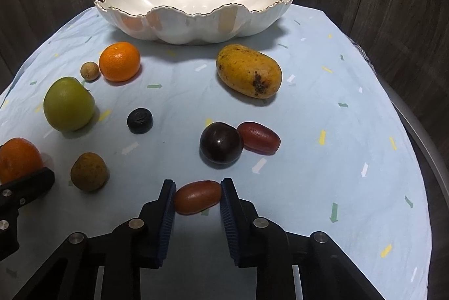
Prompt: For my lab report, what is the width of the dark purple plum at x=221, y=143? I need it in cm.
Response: 2.8 cm or so.

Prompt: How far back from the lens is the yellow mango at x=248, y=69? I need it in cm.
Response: Maybe 15.2 cm.

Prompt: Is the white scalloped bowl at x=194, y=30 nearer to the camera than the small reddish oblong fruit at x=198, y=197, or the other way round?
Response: The small reddish oblong fruit is nearer.

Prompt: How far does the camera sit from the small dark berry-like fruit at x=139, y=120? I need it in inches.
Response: That's 6.0 in.

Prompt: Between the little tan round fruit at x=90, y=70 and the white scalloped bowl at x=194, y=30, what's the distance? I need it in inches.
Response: It's about 4.7 in.

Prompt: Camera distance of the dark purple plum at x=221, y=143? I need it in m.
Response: The dark purple plum at x=221, y=143 sits about 0.125 m away.

